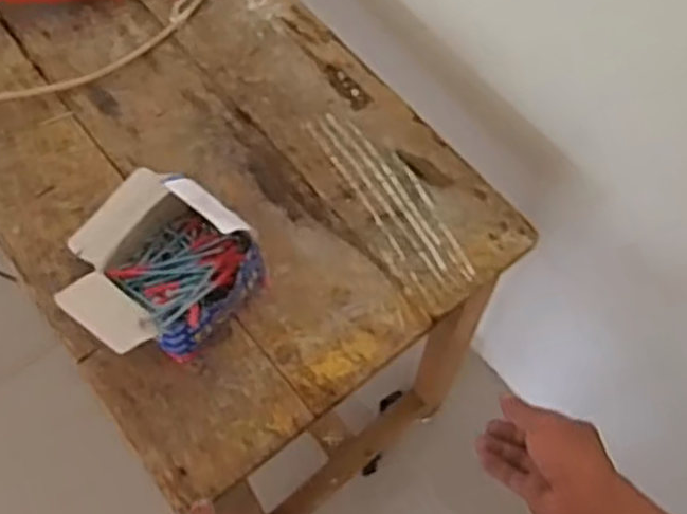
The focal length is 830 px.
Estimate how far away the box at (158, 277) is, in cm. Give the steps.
Opposite edges: (222, 202), (93, 336)
True size ≈ 17.2 cm
Apparent size = √((222 - 93)² + (336 - 202)²) = 186 px
Depth = focal length × true size / apparent size = 830 × 17.2 / 186 = 76.8 cm
